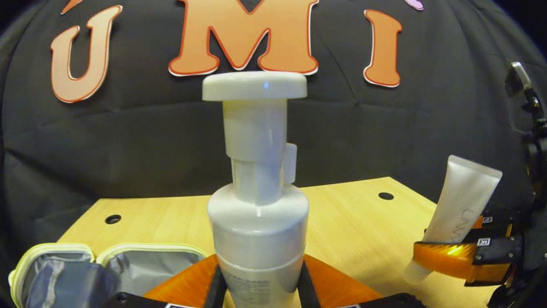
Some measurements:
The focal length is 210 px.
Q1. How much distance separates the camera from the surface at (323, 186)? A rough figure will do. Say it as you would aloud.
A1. Six hundred ninety-one millimetres.

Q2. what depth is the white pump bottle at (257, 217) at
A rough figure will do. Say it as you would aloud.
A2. Eighty millimetres.

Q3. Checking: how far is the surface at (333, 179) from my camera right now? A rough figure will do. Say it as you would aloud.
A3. Six hundred ninety-eight millimetres.

